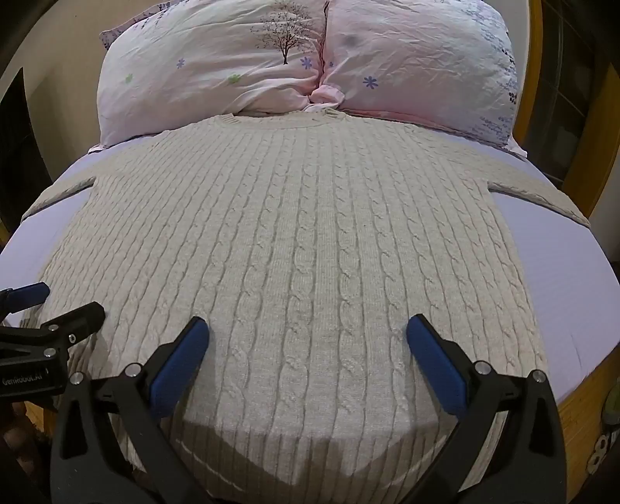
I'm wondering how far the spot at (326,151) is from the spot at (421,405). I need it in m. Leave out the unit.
0.249
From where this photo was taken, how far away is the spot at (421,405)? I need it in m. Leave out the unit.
0.083
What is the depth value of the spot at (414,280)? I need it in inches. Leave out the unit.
5.2
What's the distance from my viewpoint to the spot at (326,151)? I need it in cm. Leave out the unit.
24.8
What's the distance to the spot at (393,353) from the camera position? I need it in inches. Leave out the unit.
4.1
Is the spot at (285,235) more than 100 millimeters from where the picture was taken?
Yes
